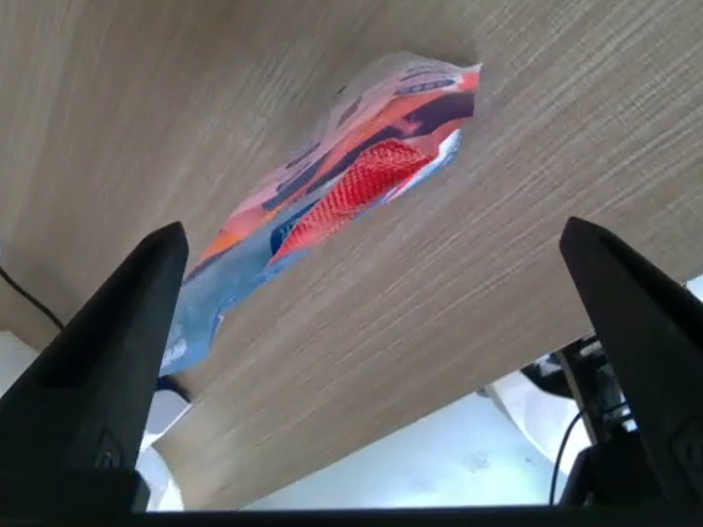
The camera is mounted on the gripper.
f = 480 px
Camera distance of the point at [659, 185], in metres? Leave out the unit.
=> 0.240
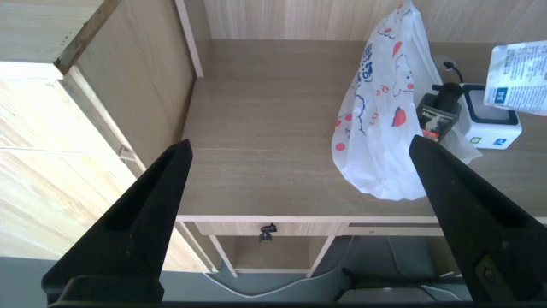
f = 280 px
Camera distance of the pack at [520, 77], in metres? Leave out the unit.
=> 0.451
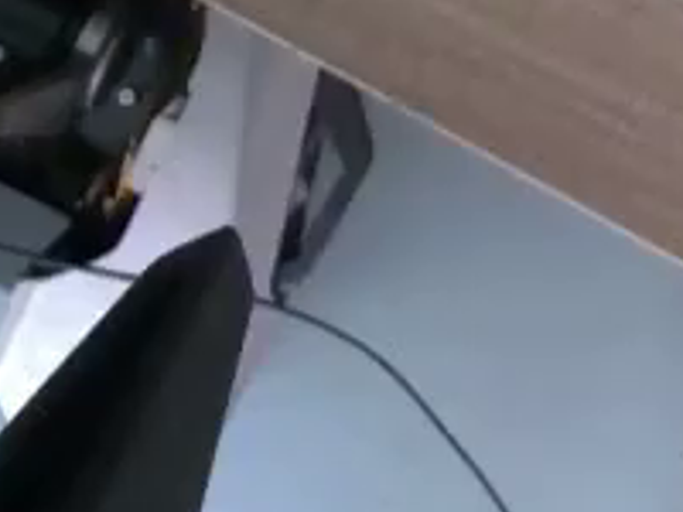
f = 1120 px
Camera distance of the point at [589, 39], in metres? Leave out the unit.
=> 0.301
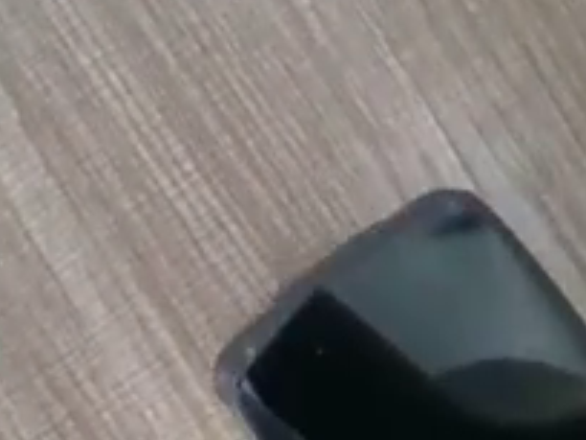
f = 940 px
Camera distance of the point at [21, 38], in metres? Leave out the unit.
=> 0.195
